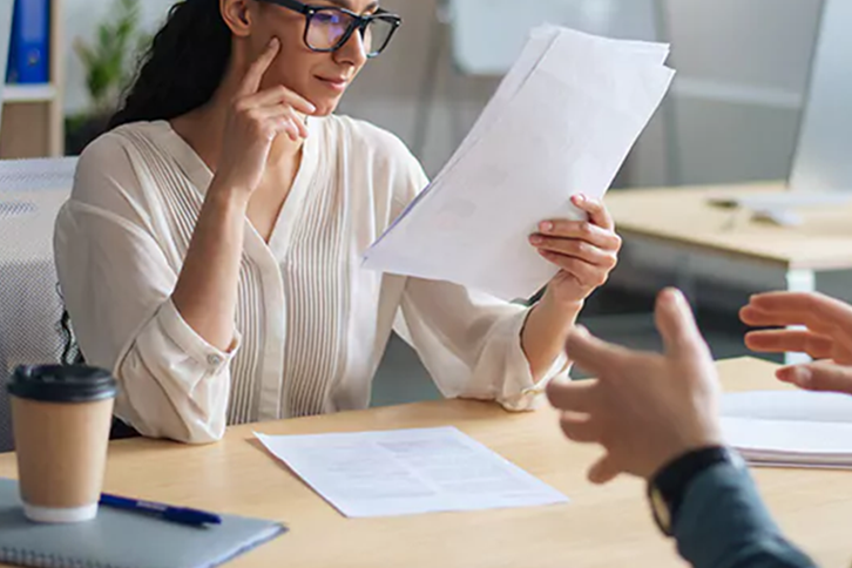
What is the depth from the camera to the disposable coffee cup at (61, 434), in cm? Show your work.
Opposite edges: (57, 363), (57, 524)
True size across the view ≈ 12.0 cm
Size in pixels = 524 − 363 = 161 px
Focal length ≈ 1630 px
Distance = focal length × true size ÷ size in pixels = 1630 × 12.0 ÷ 161 = 121.5 cm
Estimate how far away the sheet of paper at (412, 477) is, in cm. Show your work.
Opposite edges: (256, 434), (567, 500)
True size across the view ≈ 28.5 cm
Size in pixels = √((567 − 256)² + (500 − 434)²) = 318 px
Distance = focal length × true size ÷ size in pixels = 1630 × 28.5 ÷ 318 = 146.1 cm
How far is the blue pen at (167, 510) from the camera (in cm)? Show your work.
Opposite edges: (98, 500), (222, 522)
True size across the view ≈ 9.8 cm
Size in pixels = √((222 − 98)² + (522 − 500)²) = 126 px
Distance = focal length × true size ÷ size in pixels = 1630 × 9.8 ÷ 126 = 126.8 cm
